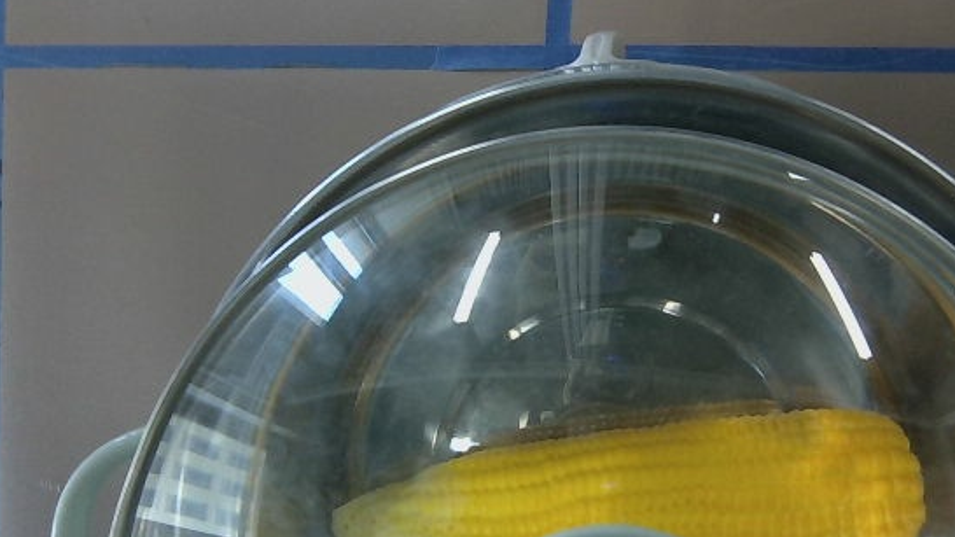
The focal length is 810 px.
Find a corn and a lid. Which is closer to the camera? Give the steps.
Corn: pixel (807, 495), depth ~ 23.0 cm
Lid: pixel (541, 285), depth ~ 26.7 cm
Comparison: 23.0 < 26.7
Answer: corn
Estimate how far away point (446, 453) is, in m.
0.281
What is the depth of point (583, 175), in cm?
22.5
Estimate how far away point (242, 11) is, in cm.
33.6
